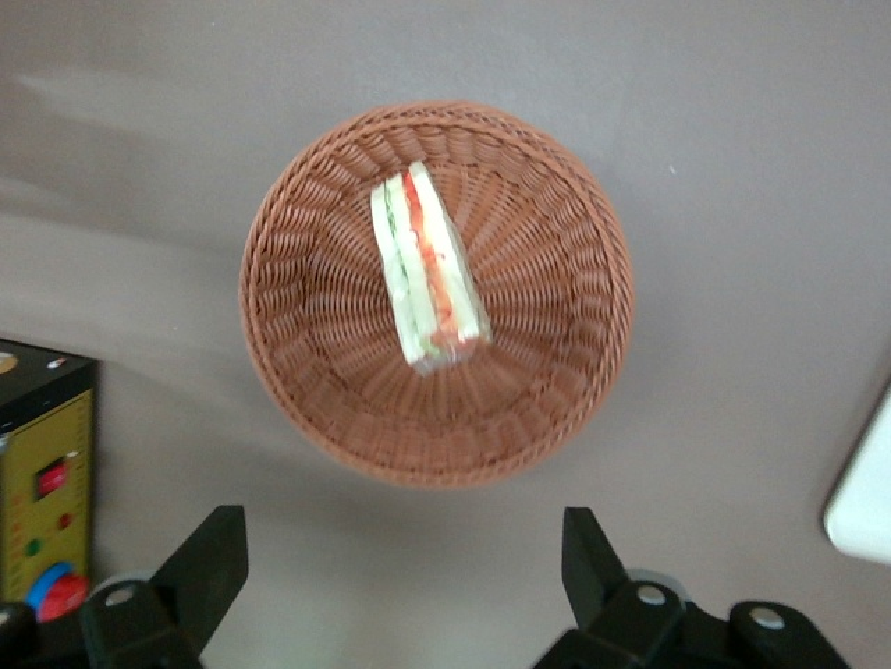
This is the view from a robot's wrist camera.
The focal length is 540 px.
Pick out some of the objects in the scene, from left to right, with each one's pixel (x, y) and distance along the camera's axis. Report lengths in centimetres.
yellow black box: [46, 396]; 41.7 cm
wrapped sandwich: [440, 318]; 33.3 cm
brown wicker basket: [550, 265]; 43.2 cm

